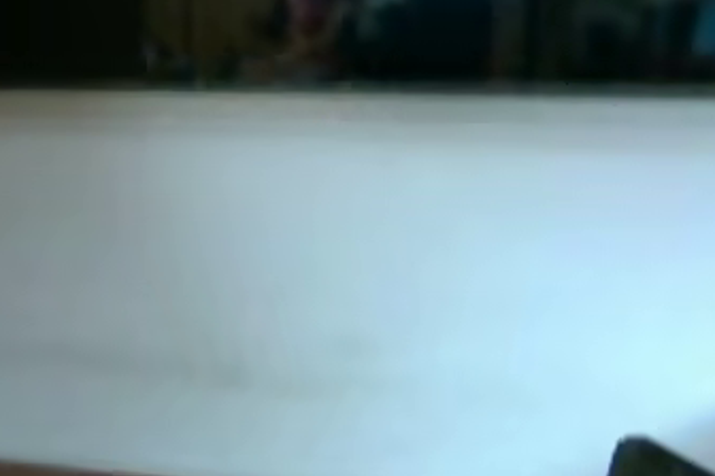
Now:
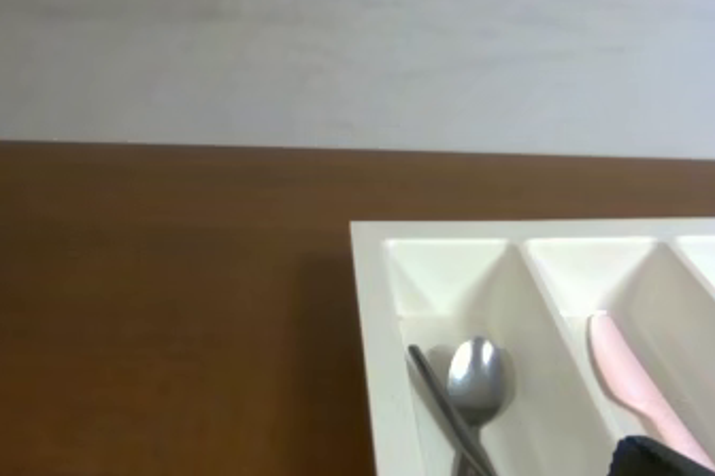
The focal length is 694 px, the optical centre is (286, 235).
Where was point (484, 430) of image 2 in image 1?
out of view
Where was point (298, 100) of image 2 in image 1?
[307, 454]
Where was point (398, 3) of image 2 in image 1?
[399, 385]
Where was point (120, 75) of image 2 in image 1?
[148, 419]
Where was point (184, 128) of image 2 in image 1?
[202, 467]
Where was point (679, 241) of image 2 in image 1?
out of view
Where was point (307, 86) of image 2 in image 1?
[315, 443]
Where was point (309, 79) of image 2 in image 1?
[318, 438]
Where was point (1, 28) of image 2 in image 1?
[47, 372]
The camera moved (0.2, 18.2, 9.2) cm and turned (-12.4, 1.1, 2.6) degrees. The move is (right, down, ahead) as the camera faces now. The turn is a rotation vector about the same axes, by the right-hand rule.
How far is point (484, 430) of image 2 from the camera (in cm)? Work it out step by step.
In image 1: out of view, so can't triangulate
Depth ≈ 32.8 cm
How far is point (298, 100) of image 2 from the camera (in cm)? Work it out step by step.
In image 1: (307, 454)
Lens distortion: small
Without the rotation = (307, 454) rotated by (12.4, -1.1, -2.6) degrees = (299, 296)
Parallax in y = 296 − 100 = 196 px
Pixels from centre = 296 − 235 = 61 px
Depth = (focal length × move down − pixels from centre × move ahead) ÷ parallax = (694 × 18.2 − 61 × 9.2) ÷ 196 = (12630.8 − 561.2) ÷ 196 = 12069.6 ÷ 196 = 61.6 cm
